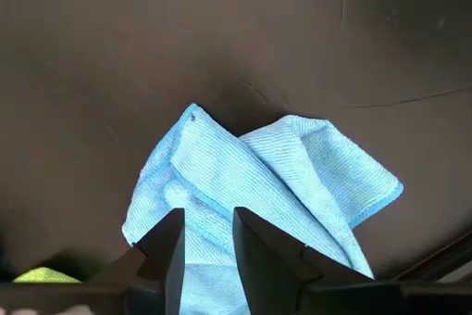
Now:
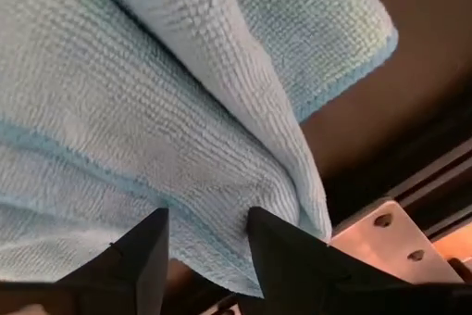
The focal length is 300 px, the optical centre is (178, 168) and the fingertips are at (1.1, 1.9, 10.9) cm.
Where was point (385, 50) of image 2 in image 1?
[395, 193]
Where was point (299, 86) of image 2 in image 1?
[352, 206]
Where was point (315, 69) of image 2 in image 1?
[359, 198]
